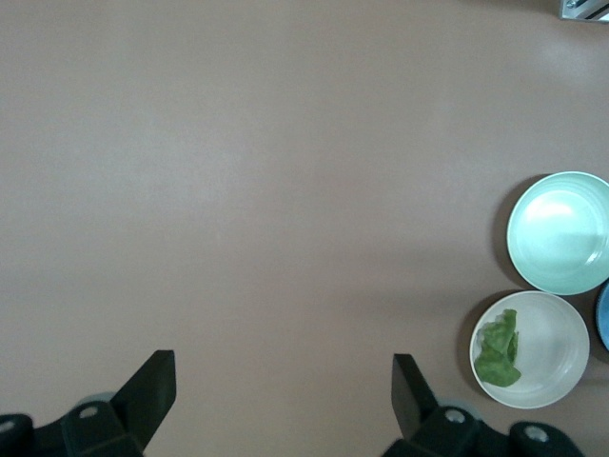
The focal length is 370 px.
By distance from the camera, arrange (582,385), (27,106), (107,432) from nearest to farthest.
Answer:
(107,432) → (27,106) → (582,385)

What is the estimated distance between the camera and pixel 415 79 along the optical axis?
0.582 metres

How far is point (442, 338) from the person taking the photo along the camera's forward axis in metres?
0.615

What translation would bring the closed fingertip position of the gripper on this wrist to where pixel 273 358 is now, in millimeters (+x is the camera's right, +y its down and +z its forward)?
(-46, 146, 446)

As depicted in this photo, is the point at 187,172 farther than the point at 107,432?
Yes

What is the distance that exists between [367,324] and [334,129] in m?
0.322

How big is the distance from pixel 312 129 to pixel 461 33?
28.0 cm

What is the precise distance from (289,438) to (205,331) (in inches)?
9.16

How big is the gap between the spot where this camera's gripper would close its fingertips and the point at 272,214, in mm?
441

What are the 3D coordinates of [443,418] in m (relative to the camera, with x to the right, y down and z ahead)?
(0.040, 0.054, 0.106)

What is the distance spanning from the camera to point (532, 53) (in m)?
0.583

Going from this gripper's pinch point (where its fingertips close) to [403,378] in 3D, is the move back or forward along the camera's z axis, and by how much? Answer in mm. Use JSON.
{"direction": "back", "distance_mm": 34}

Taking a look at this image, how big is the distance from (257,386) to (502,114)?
0.598 meters

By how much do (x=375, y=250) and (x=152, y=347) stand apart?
0.399 m

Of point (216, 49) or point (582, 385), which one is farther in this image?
point (582, 385)

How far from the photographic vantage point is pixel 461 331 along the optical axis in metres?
0.615

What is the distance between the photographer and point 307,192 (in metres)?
0.592

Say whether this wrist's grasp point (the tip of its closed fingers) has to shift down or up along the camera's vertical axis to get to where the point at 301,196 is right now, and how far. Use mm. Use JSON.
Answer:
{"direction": "up", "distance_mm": 120}

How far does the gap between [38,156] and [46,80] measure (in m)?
0.118

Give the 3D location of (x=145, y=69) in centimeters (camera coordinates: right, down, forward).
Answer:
(-25.3, -25.5, 57.0)

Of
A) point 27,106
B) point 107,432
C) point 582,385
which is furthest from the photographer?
point 582,385

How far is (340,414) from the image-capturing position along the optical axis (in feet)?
2.037

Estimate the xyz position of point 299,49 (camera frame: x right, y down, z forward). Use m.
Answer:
(-0.013, -0.286, 0.574)

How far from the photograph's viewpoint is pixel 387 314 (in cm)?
61.0

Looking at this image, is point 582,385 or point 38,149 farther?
point 582,385

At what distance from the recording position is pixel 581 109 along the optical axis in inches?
23.28

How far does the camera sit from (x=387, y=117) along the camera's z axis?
1.921 feet
